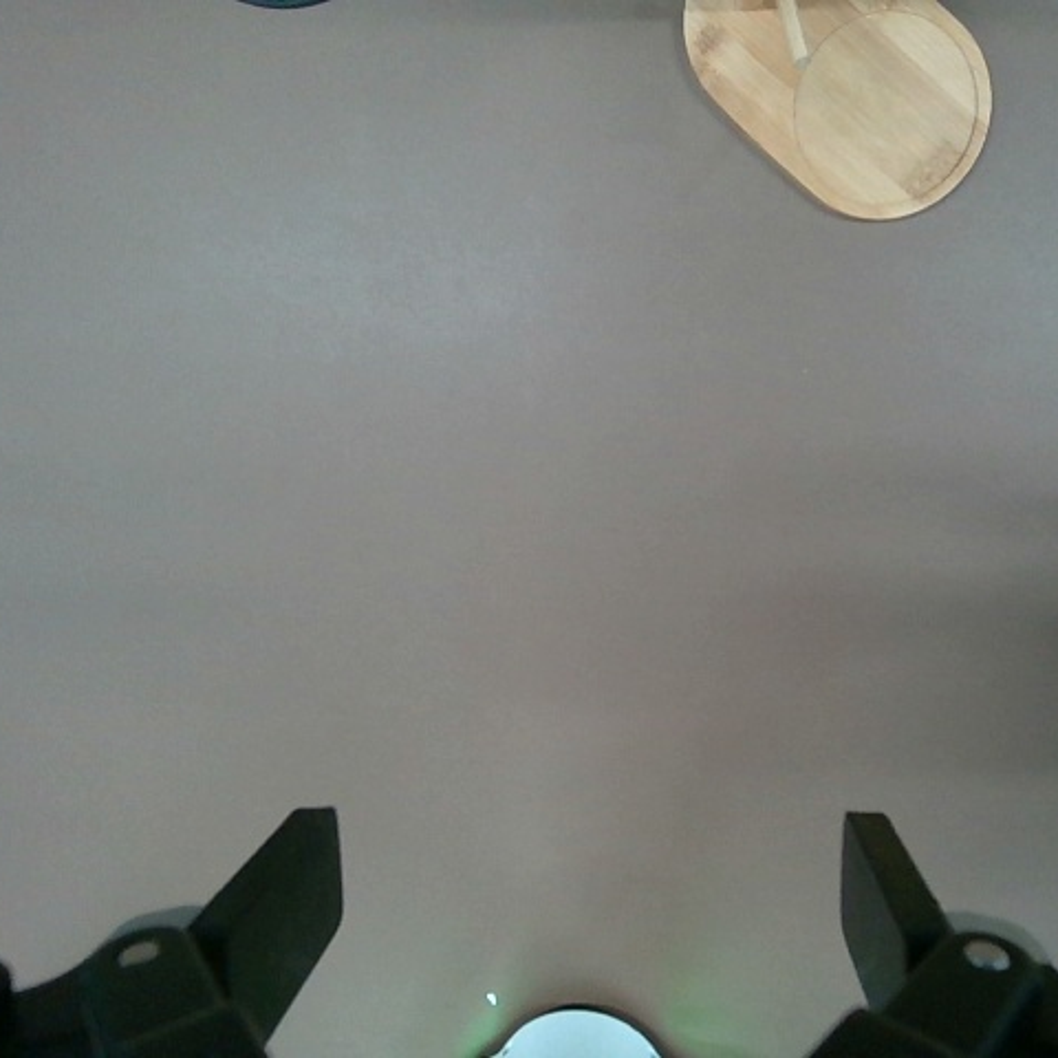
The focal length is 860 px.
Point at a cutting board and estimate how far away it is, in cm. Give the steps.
Pixel: (873, 120)
Opposite edges: (724, 110), (988, 110)
Span in pixels = 988 - 724 = 264 px
Real span ≈ 17.3 cm
Distance = focal length * real span / span in pixels = 860 * 17.3 / 264 = 56.4 cm
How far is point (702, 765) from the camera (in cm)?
66.2
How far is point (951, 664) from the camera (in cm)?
63.8
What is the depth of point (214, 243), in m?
0.598
